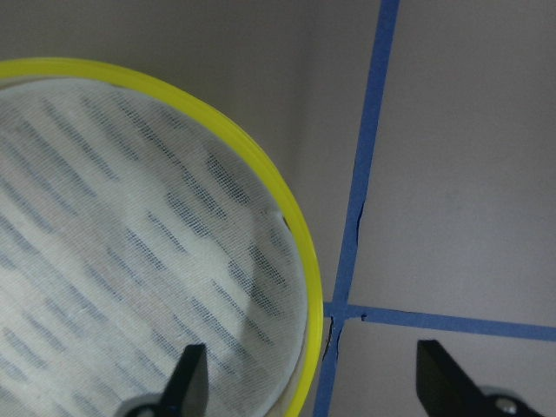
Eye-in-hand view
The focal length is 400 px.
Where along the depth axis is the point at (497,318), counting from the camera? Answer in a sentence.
The range from the camera to the point at (497,318) is 10.0 inches.

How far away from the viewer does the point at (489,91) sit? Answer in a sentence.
From the viewpoint of this photo, the point at (489,91) is 9.0 inches away.

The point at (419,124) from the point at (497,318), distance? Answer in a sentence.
The 3D distance between the point at (419,124) and the point at (497,318) comes to 5.3 inches.

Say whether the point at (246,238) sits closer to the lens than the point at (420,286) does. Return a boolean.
True

